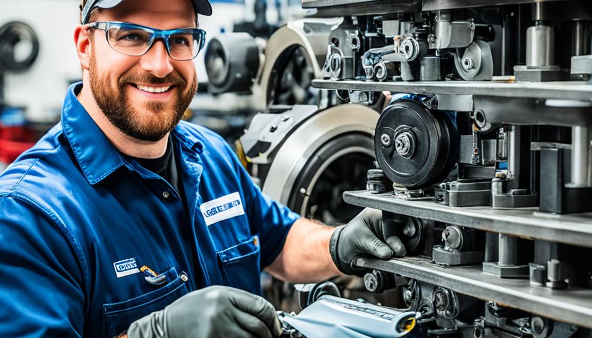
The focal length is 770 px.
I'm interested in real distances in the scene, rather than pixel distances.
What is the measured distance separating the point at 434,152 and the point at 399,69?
23 cm

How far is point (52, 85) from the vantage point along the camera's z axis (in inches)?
294

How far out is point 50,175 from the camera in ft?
5.69

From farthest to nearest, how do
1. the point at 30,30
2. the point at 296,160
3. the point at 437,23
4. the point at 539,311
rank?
the point at 30,30 → the point at 296,160 → the point at 437,23 → the point at 539,311

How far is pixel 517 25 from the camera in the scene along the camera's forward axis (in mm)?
1446

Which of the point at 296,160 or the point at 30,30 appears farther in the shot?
the point at 30,30

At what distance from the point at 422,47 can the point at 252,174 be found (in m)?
1.37

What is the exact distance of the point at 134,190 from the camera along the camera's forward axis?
1.84 metres

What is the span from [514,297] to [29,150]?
121 centimetres

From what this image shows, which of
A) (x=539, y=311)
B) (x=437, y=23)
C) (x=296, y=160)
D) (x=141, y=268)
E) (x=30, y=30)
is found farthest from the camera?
(x=30, y=30)

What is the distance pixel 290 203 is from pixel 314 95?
1.59 ft

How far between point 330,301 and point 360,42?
572mm

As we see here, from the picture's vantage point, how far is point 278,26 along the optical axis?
129 inches

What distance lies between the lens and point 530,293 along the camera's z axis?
123 centimetres

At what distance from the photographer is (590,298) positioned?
1.20 metres

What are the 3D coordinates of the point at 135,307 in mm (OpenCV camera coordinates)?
(-366, 317, 1733)

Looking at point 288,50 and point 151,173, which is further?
point 288,50

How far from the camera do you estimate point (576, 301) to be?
117 centimetres

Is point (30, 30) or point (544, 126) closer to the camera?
point (544, 126)

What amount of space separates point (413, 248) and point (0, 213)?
862 mm

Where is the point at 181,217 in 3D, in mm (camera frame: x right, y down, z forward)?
(-287, 122, 1906)

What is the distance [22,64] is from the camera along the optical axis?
281 inches

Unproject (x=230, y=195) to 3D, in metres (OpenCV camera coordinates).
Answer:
(-0.18, 0.07, 2.10)
